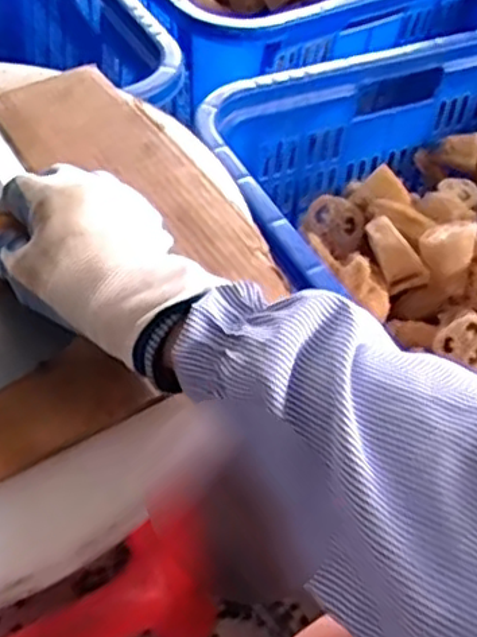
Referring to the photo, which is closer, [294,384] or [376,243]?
[294,384]

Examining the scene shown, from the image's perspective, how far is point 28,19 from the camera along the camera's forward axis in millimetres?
1231

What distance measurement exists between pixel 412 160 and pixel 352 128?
119 mm

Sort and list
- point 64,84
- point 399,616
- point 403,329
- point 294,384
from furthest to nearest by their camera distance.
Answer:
point 403,329 → point 64,84 → point 294,384 → point 399,616

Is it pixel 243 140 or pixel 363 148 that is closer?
pixel 243 140

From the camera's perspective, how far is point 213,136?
804 mm

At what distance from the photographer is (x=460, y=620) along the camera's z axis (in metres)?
0.318

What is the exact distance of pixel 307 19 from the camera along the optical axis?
38.42 inches

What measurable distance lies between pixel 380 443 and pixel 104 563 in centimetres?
65.5

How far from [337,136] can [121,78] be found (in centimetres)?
28.4

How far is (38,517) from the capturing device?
0.423m

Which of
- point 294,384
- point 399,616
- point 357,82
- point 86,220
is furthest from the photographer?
point 357,82

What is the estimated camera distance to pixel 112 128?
605 millimetres

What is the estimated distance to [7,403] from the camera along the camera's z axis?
449 millimetres

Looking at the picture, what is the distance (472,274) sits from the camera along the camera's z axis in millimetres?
860

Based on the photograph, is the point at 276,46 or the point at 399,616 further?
the point at 276,46

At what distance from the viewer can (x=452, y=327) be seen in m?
0.762

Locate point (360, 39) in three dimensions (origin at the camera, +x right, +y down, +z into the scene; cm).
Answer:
(17.5, -40.0, 112.8)

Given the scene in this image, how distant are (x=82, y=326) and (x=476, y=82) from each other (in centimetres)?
78.0

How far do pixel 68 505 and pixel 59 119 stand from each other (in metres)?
0.315

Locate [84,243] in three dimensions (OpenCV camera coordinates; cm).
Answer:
(-8.3, -4.1, 42.7)

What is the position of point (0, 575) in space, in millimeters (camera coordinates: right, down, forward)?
(-119, 128, 414)

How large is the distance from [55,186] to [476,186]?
2.390 feet
